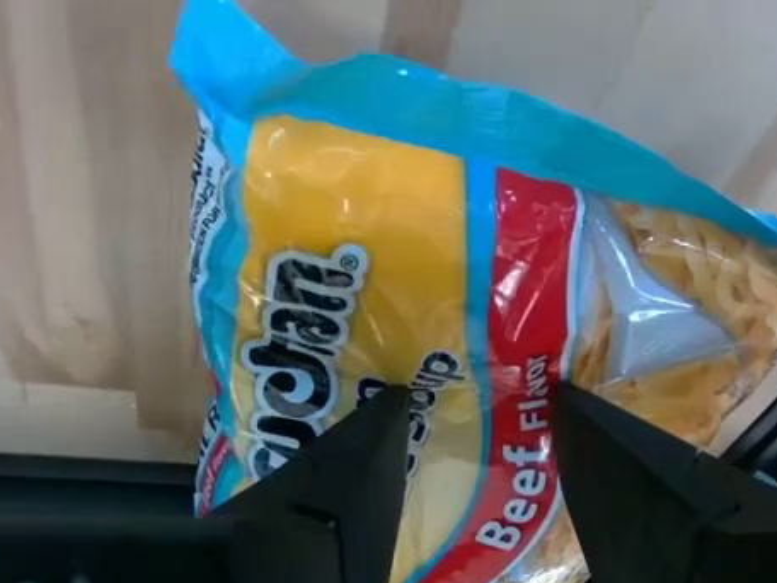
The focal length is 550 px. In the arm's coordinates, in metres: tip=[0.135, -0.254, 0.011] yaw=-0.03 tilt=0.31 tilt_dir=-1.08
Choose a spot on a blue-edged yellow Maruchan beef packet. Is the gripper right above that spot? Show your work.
Blue-edged yellow Maruchan beef packet: at (455, 324)
Spot straight below the gripper: (476, 408)
Gap right in the image ≈ -0.007 m
Gap up in the image ≈ 0.025 m
Image right, in the arm's axes = (cos(yaw), sin(yaw)) = (cos(-0.03), sin(-0.03)) = (1.000, -0.030)
Image up, in the arm's axes = (-sin(yaw), cos(yaw)) = (0.030, 1.000)
Move = gap right × image right + gap up × image up = -0.007 × (1.000, -0.030) + 0.025 × (0.030, 1.000) = (-0.006, 0.025) m
New position = tip + move = (0.135, -0.254) + (-0.006, 0.025) = (0.129, -0.229) m
Distance to move = √((-0.006)² + 0.025²) = 0.026 m
Lined up (within 0.02 m)? 0.026 ≥ 0.02, so no
